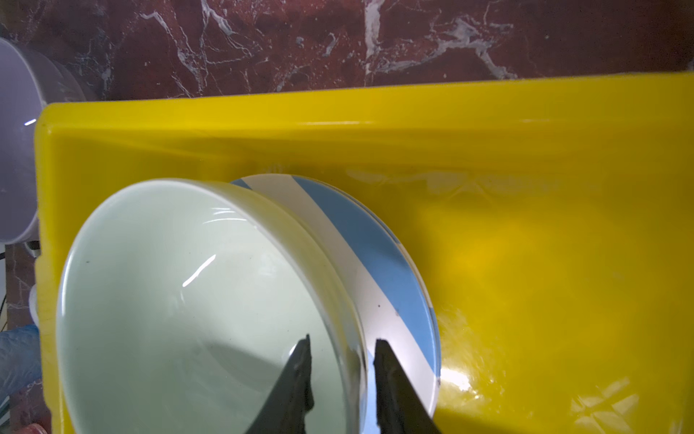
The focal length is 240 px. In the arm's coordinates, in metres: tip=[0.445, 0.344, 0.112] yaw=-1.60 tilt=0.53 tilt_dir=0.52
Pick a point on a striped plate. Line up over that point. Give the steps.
Striped plate: at (377, 270)
Going straight down, the gripper lands at: (364, 300)
Offset right in the picture: about 0.008 m
Offset up in the picture: about 0.018 m
Picture right, in the arm's axes = (cos(yaw), sin(yaw)) = (cos(-1.60), sin(-1.60)) = (-0.029, -1.000)
Picture up, in the arm's axes = (-sin(yaw), cos(yaw)) = (1.000, -0.029)
Move = offset right * picture right + offset up * picture up = 0.008 * (-0.029, -1.000) + 0.018 * (1.000, -0.029) = (0.018, -0.009) m
Goal = tip + move = (0.445, 0.344) + (0.018, -0.009) = (0.463, 0.335) m
Distance to move = sqrt(0.018^2 + (-0.009)^2) = 0.02012 m
Already lined up (within 0.02 m)? 0.02012 >= 0.02, so no
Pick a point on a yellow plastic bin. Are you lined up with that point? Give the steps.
Yellow plastic bin: at (528, 183)
Going straight down, the gripper lands at: (364, 300)
Offset right in the picture: about 0.095 m
Offset up in the picture: about 0.066 m
Picture right, in the arm's axes = (cos(yaw), sin(yaw)) = (cos(-1.60), sin(-1.60)) = (-0.029, -1.000)
Picture up, in the arm's axes = (-sin(yaw), cos(yaw)) = (1.000, -0.029)
Move = offset right * picture right + offset up * picture up = 0.095 * (-0.029, -1.000) + 0.066 * (1.000, -0.029) = (0.063, -0.097) m
Goal = tip + move = (0.445, 0.344) + (0.063, -0.097) = (0.508, 0.247) m
Distance to move = sqrt(0.063^2 + (-0.097)^2) = 0.116 m
Lined up (within 0.02 m)? 0.116 >= 0.02, so no
